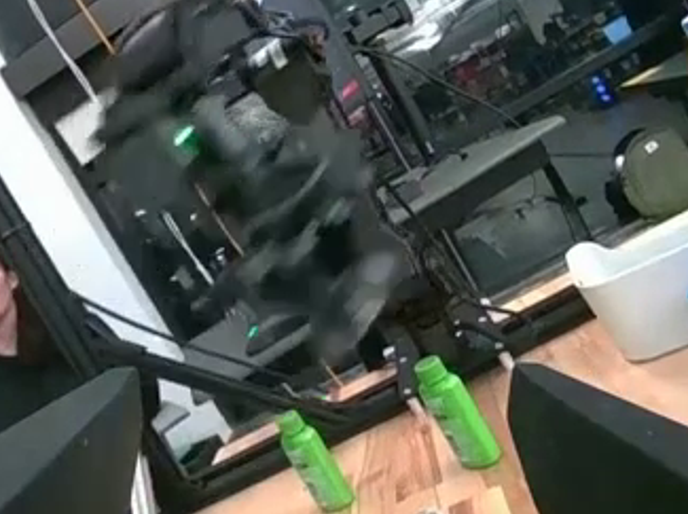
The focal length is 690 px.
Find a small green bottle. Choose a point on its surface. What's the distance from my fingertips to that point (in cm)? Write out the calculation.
Where the fingertips would meet: pixel (341, 391), depth ≈ 10.9 cm
Small green bottle: pixel (303, 443), depth ≈ 61.6 cm
Forward = object depth − fingertip depth = 61.6 − 10.9 = 50.7 cm
Right of the fingertips ≈ 1.6 cm
Down from the fingertips ≈ 13.3 cm
Straight-line distance = √(forward² + right² + down²) = √(50.7² + 1.6² + 13.3²) = 52.4 cm
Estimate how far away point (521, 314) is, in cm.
77.3
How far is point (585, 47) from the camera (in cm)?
350.8
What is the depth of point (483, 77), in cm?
358.2
